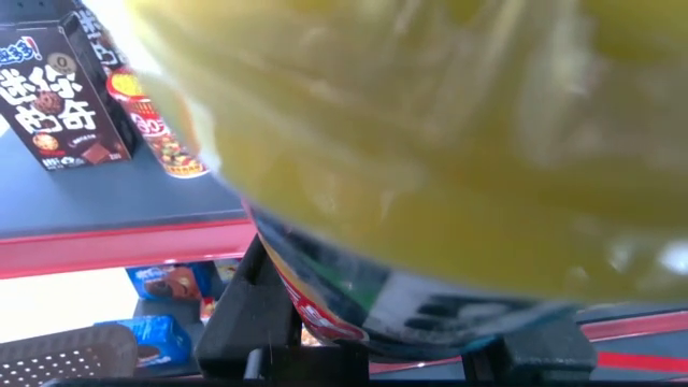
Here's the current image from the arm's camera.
**Question:** Give the depth of the spot at (71, 199) relative to the camera. (in metres) Tell me briefly.
**Answer:** 0.356 metres, roughly.

**Question:** depth of the spot at (191, 194)
(in metres) Tell me briefly.
**Answer:** Close to 0.363 metres.

**Question:** From this vantage point, how far off is the spot at (27, 229) (metres)? Answer in a sentence.
**Answer:** It's 0.329 metres away.

**Question:** quick check: the spot at (124, 159) or the spot at (90, 81) closer to cam? Tell me briefly.
**Answer:** Should be the spot at (90, 81).

**Question:** What's the range from the camera to the spot at (63, 59) (metres)? Answer in a sentence.
**Answer:** I'd say 0.315 metres.

**Question:** Let me know whether the spot at (52, 65) is farther from the camera than 0.2 metres. (Y/N)
**Answer:** Y.

